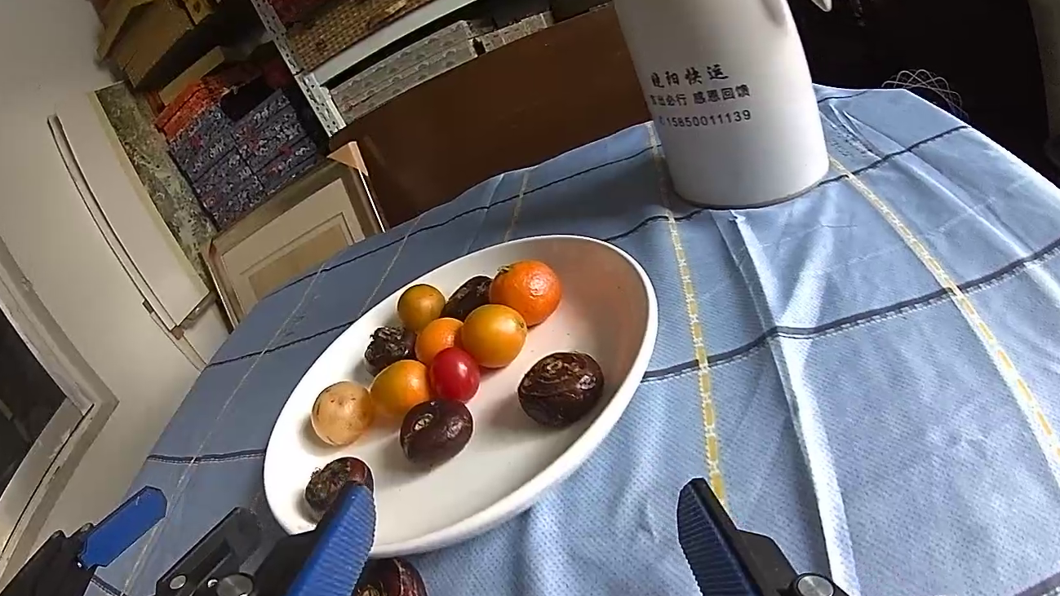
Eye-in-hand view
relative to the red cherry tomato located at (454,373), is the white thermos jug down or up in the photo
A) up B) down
A)
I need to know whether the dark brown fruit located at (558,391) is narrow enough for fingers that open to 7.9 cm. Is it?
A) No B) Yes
B)
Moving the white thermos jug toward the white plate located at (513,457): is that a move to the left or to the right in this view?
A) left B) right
A)
